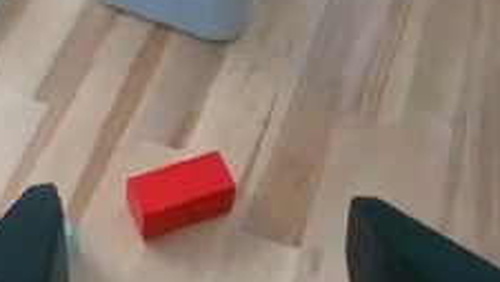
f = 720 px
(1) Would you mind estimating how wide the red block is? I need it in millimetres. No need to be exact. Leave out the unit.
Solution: 40
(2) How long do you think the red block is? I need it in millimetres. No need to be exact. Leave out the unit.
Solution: 64
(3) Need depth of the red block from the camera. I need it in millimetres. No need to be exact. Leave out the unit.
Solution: 426
